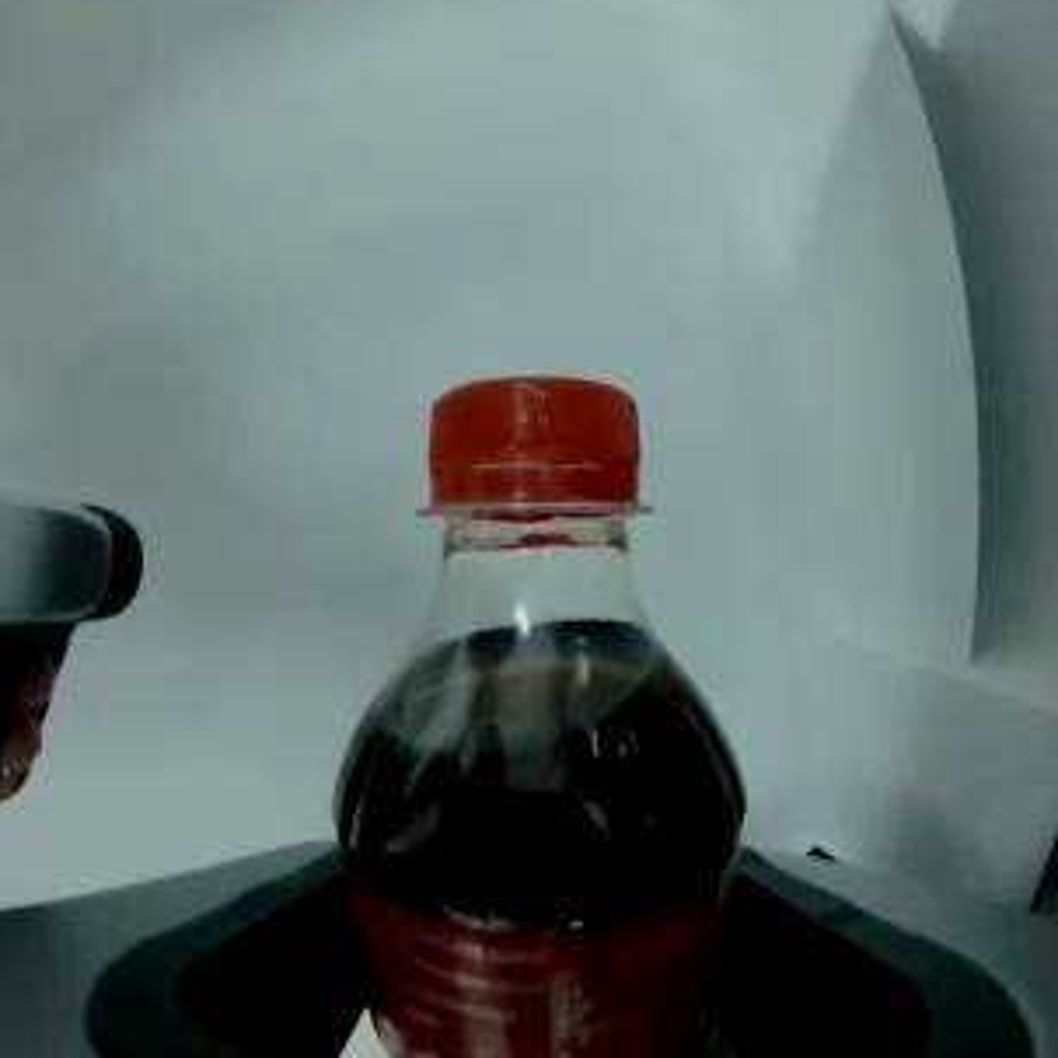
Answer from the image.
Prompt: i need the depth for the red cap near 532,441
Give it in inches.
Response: Along the camera's viewing axis, the red cap near 532,441 is 2.5 inches out.

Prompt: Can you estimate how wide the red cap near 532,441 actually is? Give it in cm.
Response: For the red cap near 532,441, the width is 1.7 centimeters.

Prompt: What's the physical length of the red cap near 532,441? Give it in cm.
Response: From one end to the other, the red cap near 532,441 is roughly 2.7 centimeters.

